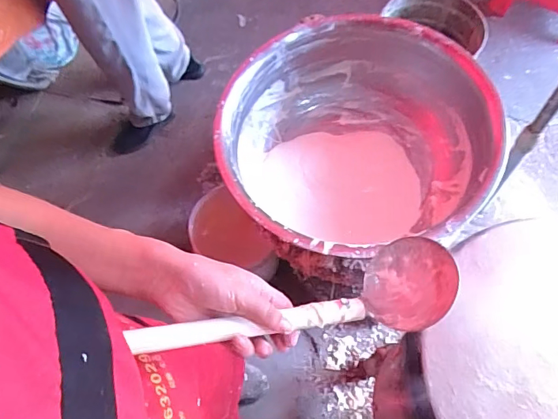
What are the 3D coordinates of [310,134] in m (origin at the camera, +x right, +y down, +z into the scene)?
(0.073, -0.170, 1.028)

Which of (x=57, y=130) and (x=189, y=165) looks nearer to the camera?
(x=189, y=165)

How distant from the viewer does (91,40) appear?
4.417 ft

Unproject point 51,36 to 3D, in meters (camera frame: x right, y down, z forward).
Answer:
(-0.952, -0.724, 1.886)

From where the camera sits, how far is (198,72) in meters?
1.87

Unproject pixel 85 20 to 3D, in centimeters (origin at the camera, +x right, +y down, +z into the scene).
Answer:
(-53.6, -52.3, 125.1)

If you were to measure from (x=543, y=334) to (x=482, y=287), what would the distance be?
82 mm

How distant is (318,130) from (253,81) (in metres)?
0.19

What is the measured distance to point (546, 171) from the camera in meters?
1.65

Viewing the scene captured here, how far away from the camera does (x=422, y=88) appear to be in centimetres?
99.6

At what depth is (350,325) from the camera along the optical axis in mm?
1397

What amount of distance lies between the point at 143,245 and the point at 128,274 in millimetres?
27

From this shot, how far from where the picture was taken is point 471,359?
51.4 centimetres

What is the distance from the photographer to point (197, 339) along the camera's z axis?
0.38 m

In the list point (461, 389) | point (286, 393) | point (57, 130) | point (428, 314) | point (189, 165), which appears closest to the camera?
point (428, 314)

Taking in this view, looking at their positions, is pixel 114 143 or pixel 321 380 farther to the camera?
pixel 114 143

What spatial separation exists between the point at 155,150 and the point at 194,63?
40.4 centimetres

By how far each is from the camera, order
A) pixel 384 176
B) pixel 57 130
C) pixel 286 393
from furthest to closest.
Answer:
pixel 57 130 > pixel 286 393 > pixel 384 176

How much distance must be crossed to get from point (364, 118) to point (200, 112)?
89.4 centimetres

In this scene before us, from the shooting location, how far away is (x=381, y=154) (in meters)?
0.95

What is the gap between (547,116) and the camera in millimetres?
1071

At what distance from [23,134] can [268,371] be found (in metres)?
1.45

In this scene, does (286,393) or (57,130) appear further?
(57,130)
